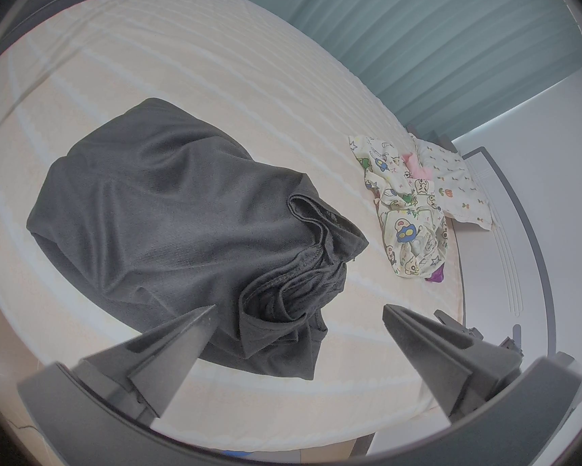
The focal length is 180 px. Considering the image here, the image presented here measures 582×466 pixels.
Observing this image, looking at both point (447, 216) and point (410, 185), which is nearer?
point (410, 185)

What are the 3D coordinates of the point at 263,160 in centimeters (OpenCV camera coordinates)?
(-3.8, -9.7, 22.4)

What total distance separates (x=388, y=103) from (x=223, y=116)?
5.019 ft

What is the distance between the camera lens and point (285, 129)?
0.871ft

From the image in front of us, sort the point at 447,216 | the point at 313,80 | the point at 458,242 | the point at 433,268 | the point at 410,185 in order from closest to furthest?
1. the point at 433,268
2. the point at 410,185
3. the point at 313,80
4. the point at 447,216
5. the point at 458,242

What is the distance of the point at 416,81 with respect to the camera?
2.772 ft

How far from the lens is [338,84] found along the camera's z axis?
520 mm

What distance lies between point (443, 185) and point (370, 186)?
2.292ft

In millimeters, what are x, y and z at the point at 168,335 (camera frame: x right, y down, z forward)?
(-50, 42, 58)

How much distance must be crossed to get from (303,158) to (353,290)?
21.8cm

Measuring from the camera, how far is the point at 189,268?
12.5 cm

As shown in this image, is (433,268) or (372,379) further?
(433,268)

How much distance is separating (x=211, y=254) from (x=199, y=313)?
6.2 centimetres

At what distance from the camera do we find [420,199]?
0.366 metres

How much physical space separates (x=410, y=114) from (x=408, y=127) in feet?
0.394

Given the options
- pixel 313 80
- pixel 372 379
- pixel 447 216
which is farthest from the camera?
pixel 447 216

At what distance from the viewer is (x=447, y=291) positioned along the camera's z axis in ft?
1.640

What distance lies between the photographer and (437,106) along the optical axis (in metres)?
0.931

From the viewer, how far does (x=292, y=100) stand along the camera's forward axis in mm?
305

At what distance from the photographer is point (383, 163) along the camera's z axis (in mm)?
346

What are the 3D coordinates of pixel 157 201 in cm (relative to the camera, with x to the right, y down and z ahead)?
(-11.2, -2.5, 12.6)

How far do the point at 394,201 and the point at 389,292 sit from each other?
0.576 feet
